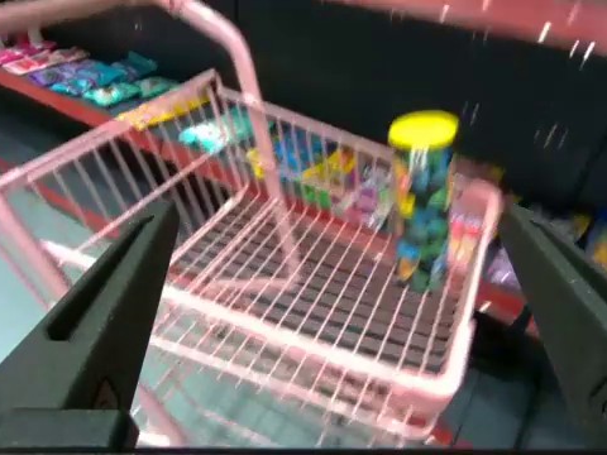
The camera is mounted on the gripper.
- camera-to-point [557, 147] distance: 0.77m
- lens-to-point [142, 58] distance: 1.27m
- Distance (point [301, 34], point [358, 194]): 0.41m
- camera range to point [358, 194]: 0.79m
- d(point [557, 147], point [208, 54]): 0.88m
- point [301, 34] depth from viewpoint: 0.93m
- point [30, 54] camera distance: 1.35m
